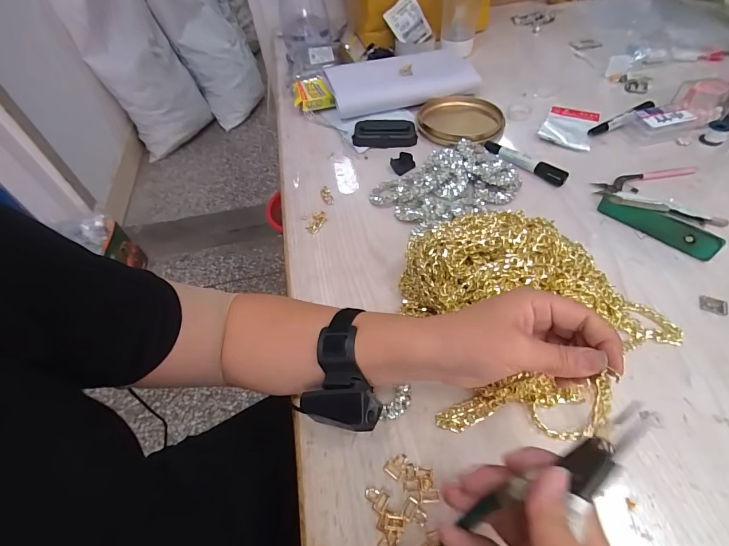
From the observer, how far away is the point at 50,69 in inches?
63.08

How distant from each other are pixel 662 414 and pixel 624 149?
42.0 cm

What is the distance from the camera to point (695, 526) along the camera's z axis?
290mm

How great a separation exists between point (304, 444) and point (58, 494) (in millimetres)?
331

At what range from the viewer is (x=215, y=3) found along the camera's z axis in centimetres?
200.2

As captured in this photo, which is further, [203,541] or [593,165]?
[593,165]

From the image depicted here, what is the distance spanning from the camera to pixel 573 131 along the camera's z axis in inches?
23.75

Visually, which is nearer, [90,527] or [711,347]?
[711,347]

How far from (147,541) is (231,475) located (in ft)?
0.371

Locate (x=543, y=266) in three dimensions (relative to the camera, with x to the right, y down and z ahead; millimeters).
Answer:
(177, -7, 363)

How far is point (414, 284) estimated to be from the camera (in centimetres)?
41.5

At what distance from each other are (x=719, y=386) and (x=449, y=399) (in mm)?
257

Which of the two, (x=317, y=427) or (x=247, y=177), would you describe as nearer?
(x=317, y=427)

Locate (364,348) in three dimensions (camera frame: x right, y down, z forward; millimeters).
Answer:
(0, 64, 311)

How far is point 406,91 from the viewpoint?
2.171ft

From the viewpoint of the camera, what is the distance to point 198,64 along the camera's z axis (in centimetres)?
193.7

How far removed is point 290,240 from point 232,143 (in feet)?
5.857

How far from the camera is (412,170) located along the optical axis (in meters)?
0.575

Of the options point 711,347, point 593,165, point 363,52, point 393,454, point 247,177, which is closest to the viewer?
point 393,454

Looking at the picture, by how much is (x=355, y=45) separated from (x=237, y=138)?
4.682ft

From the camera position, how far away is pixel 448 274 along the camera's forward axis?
38.9cm

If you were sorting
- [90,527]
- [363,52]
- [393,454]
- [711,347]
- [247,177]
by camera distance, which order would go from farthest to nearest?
[247,177] → [363,52] → [90,527] → [711,347] → [393,454]

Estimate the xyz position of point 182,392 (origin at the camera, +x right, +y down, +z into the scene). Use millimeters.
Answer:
(-574, 377, 1161)
